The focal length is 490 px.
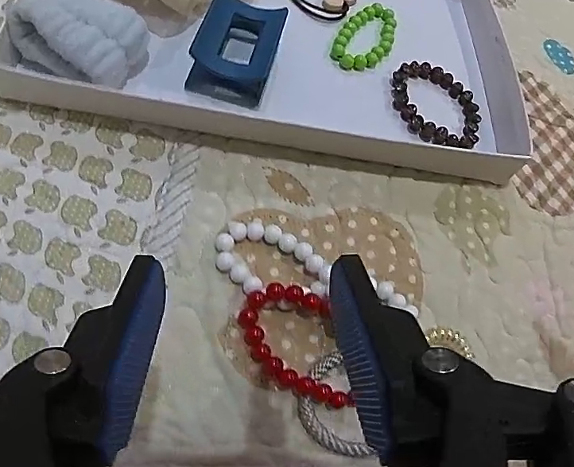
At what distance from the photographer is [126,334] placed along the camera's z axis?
0.09m

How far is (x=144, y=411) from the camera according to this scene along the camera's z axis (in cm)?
21.4

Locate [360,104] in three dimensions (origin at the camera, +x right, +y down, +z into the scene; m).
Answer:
(0.048, -0.081, 0.304)

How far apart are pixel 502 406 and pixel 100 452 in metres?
0.07

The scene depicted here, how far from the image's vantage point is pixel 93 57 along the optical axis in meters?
0.24

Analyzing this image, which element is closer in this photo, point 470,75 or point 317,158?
point 317,158

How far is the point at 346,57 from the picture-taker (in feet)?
1.01

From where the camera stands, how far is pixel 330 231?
10.56 inches

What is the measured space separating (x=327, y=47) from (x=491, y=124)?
5.19 inches

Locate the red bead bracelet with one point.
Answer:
(277, 345)

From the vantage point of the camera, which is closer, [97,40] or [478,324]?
[97,40]

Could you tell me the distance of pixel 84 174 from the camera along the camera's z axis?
0.25m

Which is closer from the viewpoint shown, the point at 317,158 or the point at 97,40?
the point at 97,40

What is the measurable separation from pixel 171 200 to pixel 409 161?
0.14 m

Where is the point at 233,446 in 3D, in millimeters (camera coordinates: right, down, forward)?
(-23, 103, 217)

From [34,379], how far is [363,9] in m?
0.34

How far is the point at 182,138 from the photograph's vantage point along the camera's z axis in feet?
0.89

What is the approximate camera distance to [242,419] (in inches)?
8.79
